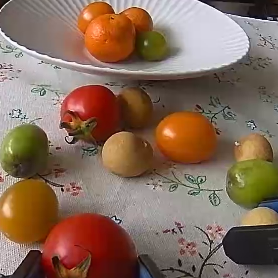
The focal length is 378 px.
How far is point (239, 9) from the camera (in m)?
1.271
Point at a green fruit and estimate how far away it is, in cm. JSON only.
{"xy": [152, 45], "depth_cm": 29.8}
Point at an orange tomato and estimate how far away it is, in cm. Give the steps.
Position in the image: (186, 137)
Endpoints: (185, 111), (185, 164)
Size in the image = 164 − 111 = 53 px
Physical size ≈ 3.2 cm
Depth = focal length × physical size ÷ size in the image = 378 × 3.2 ÷ 53 = 22.8 cm
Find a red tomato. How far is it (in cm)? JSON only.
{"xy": [89, 258], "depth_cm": 13.2}
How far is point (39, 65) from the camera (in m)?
0.306
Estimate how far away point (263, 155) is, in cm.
20.9
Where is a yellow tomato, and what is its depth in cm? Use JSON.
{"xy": [27, 210], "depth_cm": 16.7}
